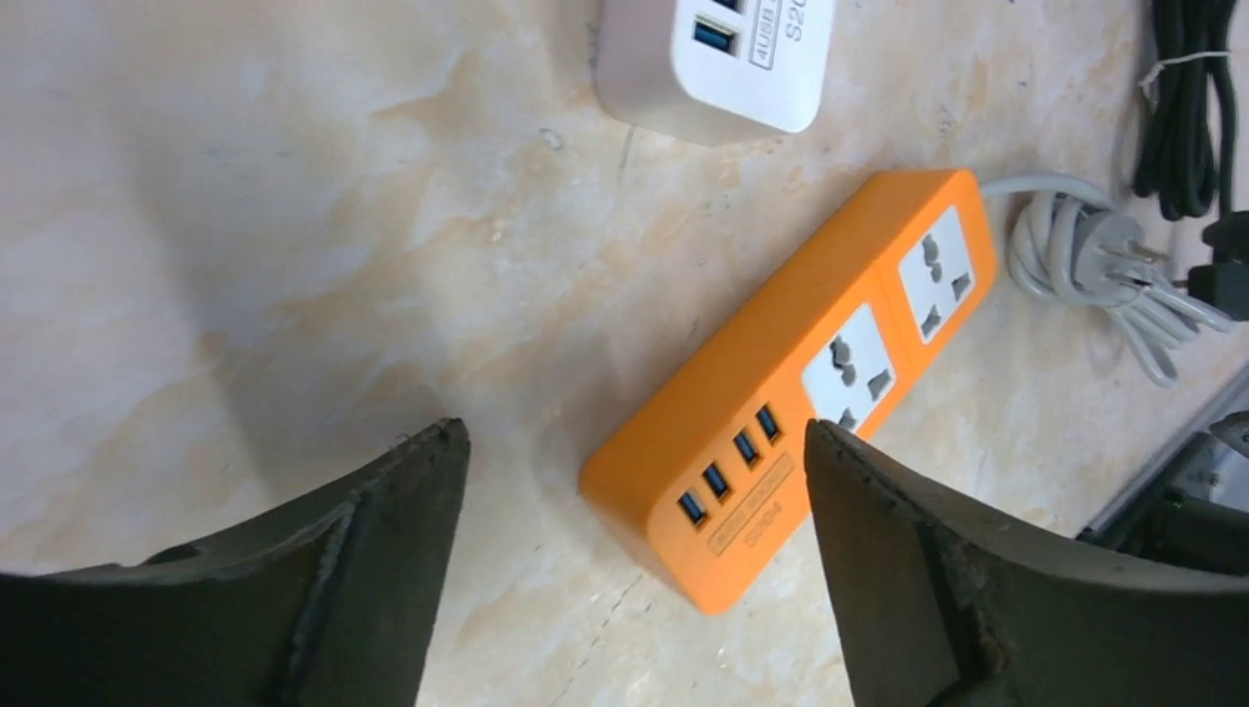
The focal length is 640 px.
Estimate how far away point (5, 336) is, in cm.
10.7
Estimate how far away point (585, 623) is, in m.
0.188
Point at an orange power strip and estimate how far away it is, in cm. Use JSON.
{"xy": [821, 352], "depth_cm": 17.8}
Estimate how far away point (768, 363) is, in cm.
17.1
